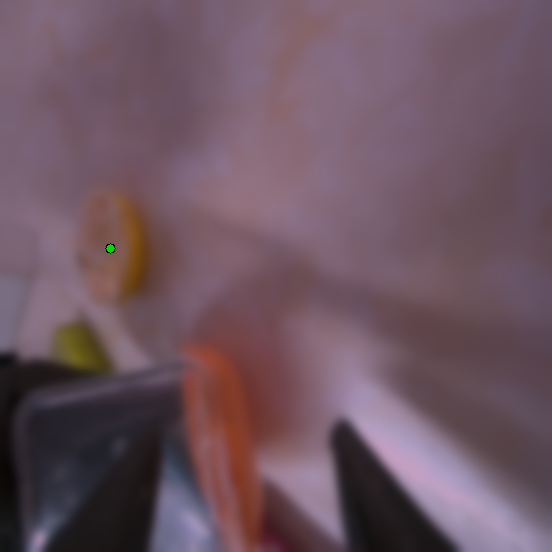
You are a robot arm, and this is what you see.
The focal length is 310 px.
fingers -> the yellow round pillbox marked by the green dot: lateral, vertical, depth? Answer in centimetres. left 9.4, up 0.7, forward 12.7
